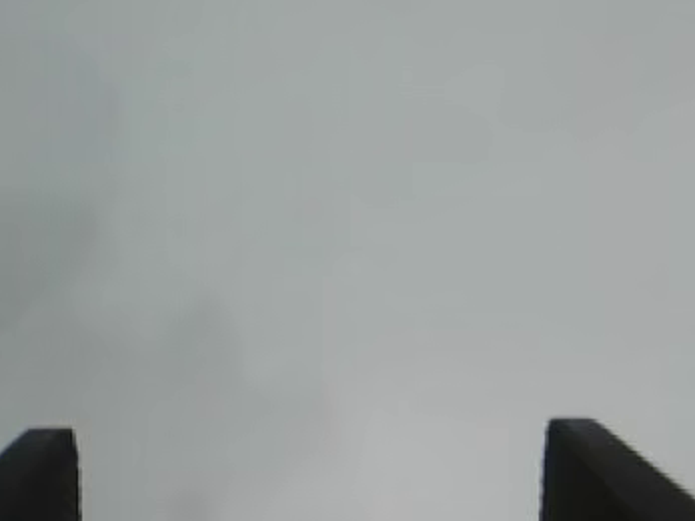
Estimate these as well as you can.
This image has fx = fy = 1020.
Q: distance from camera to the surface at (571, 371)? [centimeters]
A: I'd say 36.7 centimeters.
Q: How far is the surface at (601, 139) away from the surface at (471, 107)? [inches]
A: roughly 2.2 inches
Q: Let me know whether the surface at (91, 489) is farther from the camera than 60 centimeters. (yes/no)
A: No.
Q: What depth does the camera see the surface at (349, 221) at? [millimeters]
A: That's 413 millimeters.
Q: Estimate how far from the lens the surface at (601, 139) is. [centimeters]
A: That's 44.2 centimeters.
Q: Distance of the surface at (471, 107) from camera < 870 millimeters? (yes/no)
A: Yes.
